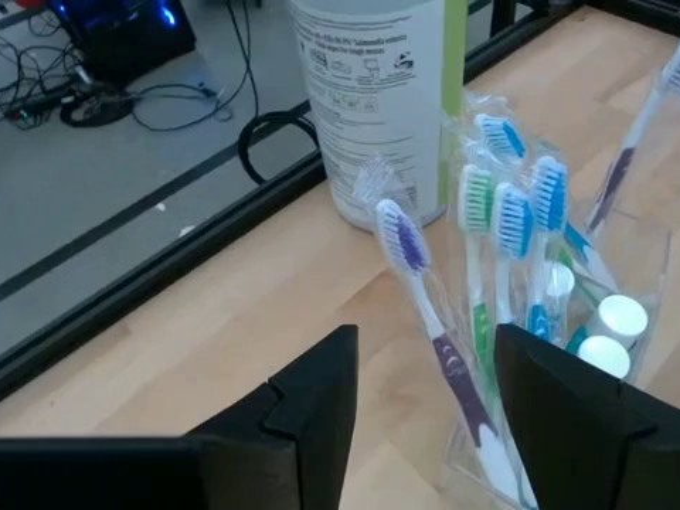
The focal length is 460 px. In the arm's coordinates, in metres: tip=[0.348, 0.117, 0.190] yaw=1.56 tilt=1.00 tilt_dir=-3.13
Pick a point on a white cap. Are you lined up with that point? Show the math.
White cap: pixel (602, 353)
Spot straight below the gripper: (412, 498)
Offset right in the image ≈ 0.087 m
Offset up in the image ≈ 0.041 m
Image right, in the arm's axes = (cos(yaw), sin(yaw)) = (cos(1.56), sin(1.56)) = (0.011, 1.000)
Image up, in the arm's axes = (-sin(yaw), cos(yaw)) = (-1.000, 0.011)
Move = offset right × image right + offset up × image up = 0.087 × (0.011, 1.000) + 0.041 × (-1.000, 0.011) = (-0.040, 0.087) m
Target = tip + move = (0.348, 0.117) + (-0.040, 0.087) = (0.308, 0.204) m
Length of the move = √((-0.040)² + 0.087²) = 0.096 m
Lined up (within 0.02 m)? 0.096 ≥ 0.02, so no
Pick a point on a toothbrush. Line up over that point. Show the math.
Toothbrush: pixel (401, 240)
Spot straight below the gripper: (412, 498)
Offset right in the image ≈ -0.005 m
Offset up in the image ≈ 0.058 m
Image right, in the arm's axes = (cos(yaw), sin(yaw)) = (cos(1.56), sin(1.56)) = (0.011, 1.000)
Image up, in the arm's axes = (-sin(yaw), cos(yaw)) = (-1.000, 0.011)
Move = offset right × image right + offset up × image up = -0.005 × (0.011, 1.000) + 0.058 × (-1.000, 0.011) = (-0.058, -0.004) m
Target = tip + move = (0.348, 0.117) + (-0.058, -0.004) = (0.290, 0.113) m
Length of the move = √((-0.058)² + (-0.004)²) = 0.058 m
Lined up before the move (within 0.02 m)? 0.058 ≥ 0.02, so no
